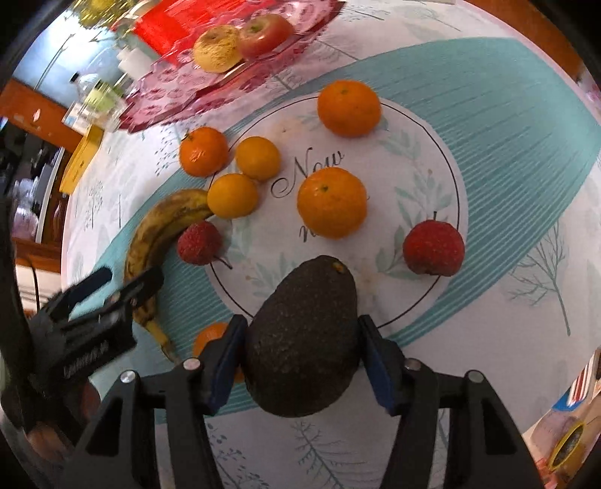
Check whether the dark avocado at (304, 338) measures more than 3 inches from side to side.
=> no
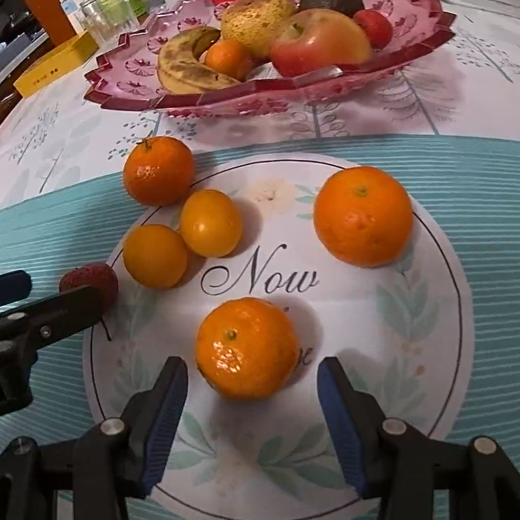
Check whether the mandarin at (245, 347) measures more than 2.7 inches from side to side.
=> no
